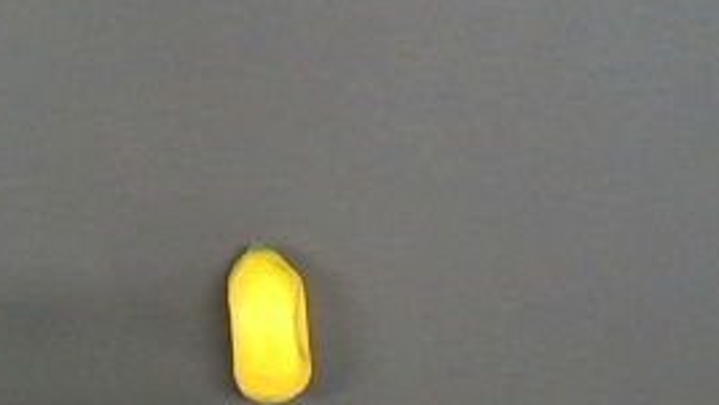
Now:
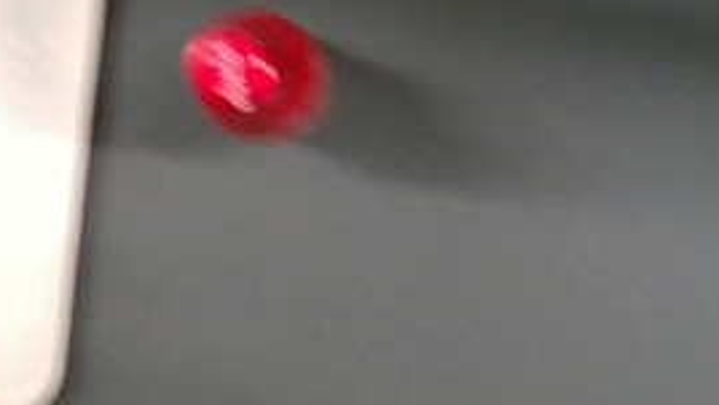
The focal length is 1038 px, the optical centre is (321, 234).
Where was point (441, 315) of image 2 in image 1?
out of view
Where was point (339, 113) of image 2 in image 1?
out of view
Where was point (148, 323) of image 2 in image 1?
out of view
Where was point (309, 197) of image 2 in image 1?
out of view
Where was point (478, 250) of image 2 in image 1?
out of view
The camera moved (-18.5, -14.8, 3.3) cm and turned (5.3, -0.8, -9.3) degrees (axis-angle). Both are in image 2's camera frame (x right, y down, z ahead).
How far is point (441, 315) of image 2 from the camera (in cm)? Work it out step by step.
Same point in image 1: out of view, so can't triangulate
Estimated depth ≈ 53.5 cm
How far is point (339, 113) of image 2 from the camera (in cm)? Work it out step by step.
Same point in image 1: out of view, so can't triangulate
Estimated depth ≈ 52.3 cm
